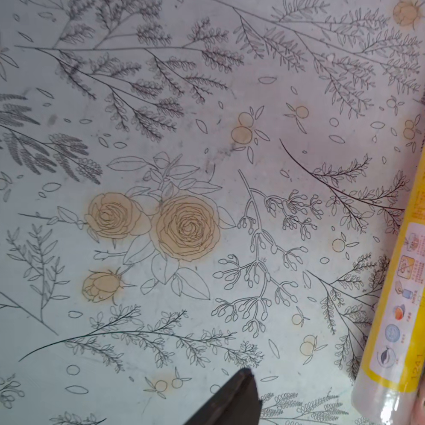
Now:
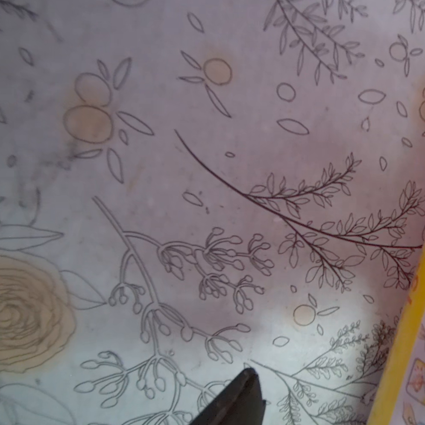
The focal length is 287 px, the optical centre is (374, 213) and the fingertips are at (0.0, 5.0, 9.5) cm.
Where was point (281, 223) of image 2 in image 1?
[328, 189]
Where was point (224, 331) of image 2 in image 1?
[294, 250]
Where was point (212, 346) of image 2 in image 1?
[286, 258]
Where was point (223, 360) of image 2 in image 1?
[291, 268]
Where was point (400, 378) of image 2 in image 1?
[394, 270]
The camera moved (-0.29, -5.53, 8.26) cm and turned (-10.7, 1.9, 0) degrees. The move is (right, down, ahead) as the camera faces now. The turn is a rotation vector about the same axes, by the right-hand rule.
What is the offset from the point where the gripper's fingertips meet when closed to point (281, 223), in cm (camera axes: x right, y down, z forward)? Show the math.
Same point in image 1: (328, 189)
Lens distortion: small
With the camera's turn undone = (328, 189) rotated by (10.7, -1.9, 0) degrees = (316, 133)
Disparity in y = 133 − 223 = -90 px
Pixels from centre = 133 − 213 = -80 px
Depth = (focal length × move down − pixels from centre × move ahead) ÷ disparity = (287 × (-5.53) − (-80) × 8.26) ÷ (-90) = (-1587.11 − (-660.8)) ÷ (-90) = -926.31 ÷ (-90) = 10.3 cm
Right of the camera = (x − centre x) × depth ÷ focal length = (281 − 374) × 10.3 ÷ 287 = -3.3 cm
Down from the camera = (y − centre y) × depth ÷ focal length = (223 − 213) × 10.3 ÷ 287 = 0.4 cm
Offset = (right, down, depth) − fingertips = (-3.3, 0.4, 10.3) − (0.0, 5.0, 9.5) = (-3.3, -4.6, 0.8) cm
Is that point where the fingertips would close? no
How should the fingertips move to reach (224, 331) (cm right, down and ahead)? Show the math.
Same point in image 1: (294, 250)
Lens distortion: small
With the camera's turn undone = (294, 250) rotated by (10.7, -1.9, 0) degrees = (284, 196)
Disparity in y = 196 − 331 = -135 px
Pixels from centre = 196 − 213 = -17 px
Depth = (focal length × move down − pixels from centre × move ahead) ÷ disparity = (287 × (-5.53) − (-17) × 8.26) ÷ (-135) = (-1587.11 − (-140.42)) ÷ (-135) = -1446.69 ÷ (-135) = 10.7 cm
Right of the camera ≈ -5.6 cm
Down from the camera ≈ 4.1 cm
Offset = (right, down, depth) − fingertips = (-5.6, 4.1, 10.7) − (0.0, 5.0, 9.5) = (-5.6, -0.9, 1.2) cm
Is that point where the fingertips would close? no
